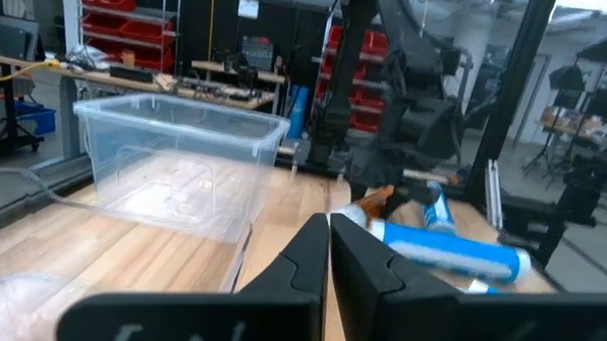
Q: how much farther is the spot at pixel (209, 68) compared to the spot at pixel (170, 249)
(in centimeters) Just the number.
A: 408.9
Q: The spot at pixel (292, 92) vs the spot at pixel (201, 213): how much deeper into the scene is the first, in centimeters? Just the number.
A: 436.0
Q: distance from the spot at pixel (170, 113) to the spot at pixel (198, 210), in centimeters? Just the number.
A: 21.4
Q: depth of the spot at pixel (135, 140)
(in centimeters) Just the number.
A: 42.3
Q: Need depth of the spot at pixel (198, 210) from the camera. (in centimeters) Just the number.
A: 46.0
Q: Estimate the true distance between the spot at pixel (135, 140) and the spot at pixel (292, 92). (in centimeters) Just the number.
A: 453.4
